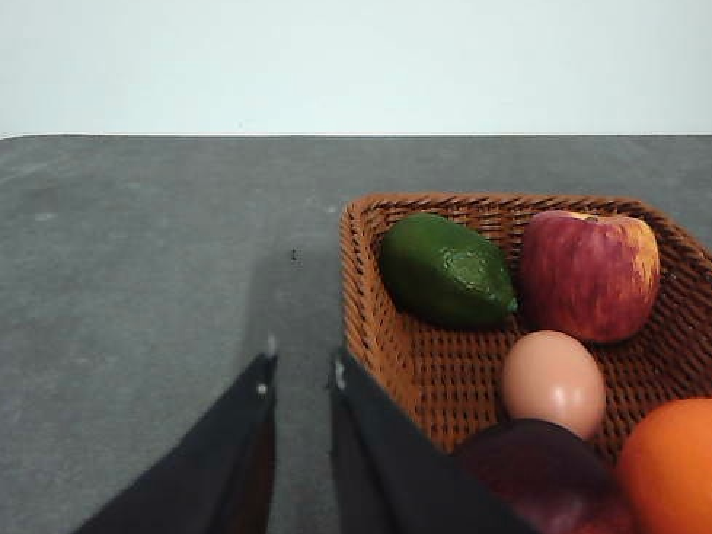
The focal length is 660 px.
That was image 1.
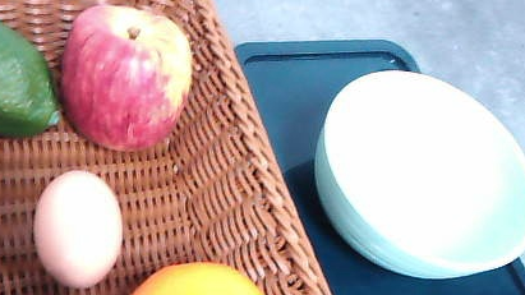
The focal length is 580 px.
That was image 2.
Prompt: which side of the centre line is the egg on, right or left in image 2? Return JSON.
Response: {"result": "left"}

